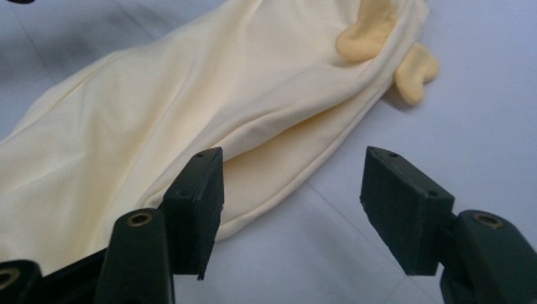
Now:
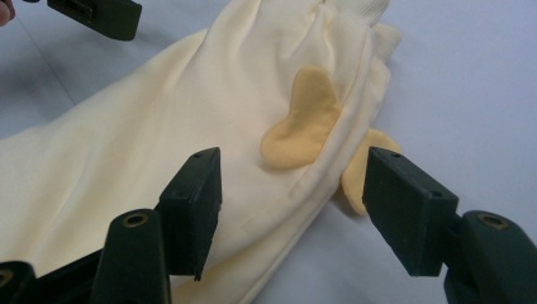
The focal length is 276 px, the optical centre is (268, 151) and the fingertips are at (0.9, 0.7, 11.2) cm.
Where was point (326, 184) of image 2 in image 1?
[379, 81]
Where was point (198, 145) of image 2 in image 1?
[275, 58]
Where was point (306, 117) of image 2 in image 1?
[370, 24]
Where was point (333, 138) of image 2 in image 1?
[390, 42]
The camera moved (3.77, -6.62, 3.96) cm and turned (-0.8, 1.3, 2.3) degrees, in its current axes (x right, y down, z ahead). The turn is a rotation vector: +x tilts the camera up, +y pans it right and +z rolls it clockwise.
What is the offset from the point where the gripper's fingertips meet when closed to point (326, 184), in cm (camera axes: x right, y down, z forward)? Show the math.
In image 1: (379, 81)
Lens distortion: small
Corrected for the turn = (379, 81) rotated by (0.8, -1.3, -2.3) degrees = (369, 73)
Parallax in y = 73 - 184 = -111 px
Pixels from centre = 73 - 151 = -78 px
Depth = (focal length * move down - pixels from centre * move ahead) / parallax = (276 * (-6.62) - (-78) * 3.96) / (-111) = (-1827.12 - (-308.88)) / (-111) = -1518.24 / (-111) = 13.7 cm
Right of the camera = (x - centre x) * depth / focal length = (326 - 268) * 13.7 / 276 = 2.9 cm
Down from the camera = (y - centre y) * depth / focal length = (184 - 151) * 13.7 / 276 = 1.6 cm
From the fingertips = (right, down, depth) - fingertips = (2.9, 1.6, 13.7) - (0.9, 0.7, 11.2) = (2.0, 0.9, 2.5) cm
Would closing now pinch that exact spot? no
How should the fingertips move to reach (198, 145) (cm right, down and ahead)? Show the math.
In image 1: (275, 58)
Lens distortion: small
Corrected for the turn = (275, 58) rotated by (0.8, -1.3, -2.3) degrees = (265, 54)
Parallax in y = 54 - 145 = -91 px
Pixels from centre = 54 - 151 = -97 px
Depth = (focal length * move down - pixels from centre * move ahead) / parallax = (276 * (-6.62) - (-97) * 3.96) / (-91) = (-1827.12 - (-384.12)) / (-91) = -1443 / (-91) = 15.9 cm
Right of the camera = (x - centre x) * depth / focal length = (198 - 268) * 15.9 / 276 = -4.0 cm
Down from the camera = (y - centre y) * depth / focal length = (145 - 151) * 15.9 / 276 = -0.3 cm
From the fingertips = (right, down, depth) - fingertips = (-4.0, -0.3, 15.9) - (0.9, 0.7, 11.2) = (-4.9, -1.0, 4.7) cm
Would closing now pinch that exact spot? no
